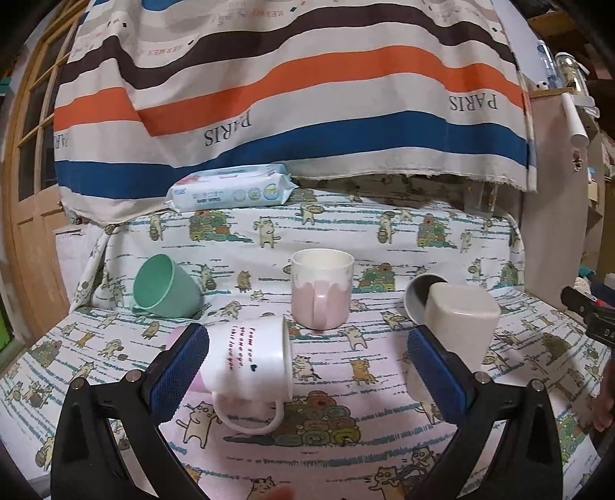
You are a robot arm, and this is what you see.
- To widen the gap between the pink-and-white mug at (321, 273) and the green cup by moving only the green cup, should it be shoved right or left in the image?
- Left.
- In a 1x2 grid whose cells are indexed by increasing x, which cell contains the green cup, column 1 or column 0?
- Column 0.
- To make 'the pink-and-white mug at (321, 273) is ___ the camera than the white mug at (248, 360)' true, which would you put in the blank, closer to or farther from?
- Farther from.
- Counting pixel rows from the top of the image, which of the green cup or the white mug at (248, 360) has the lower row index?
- The green cup.
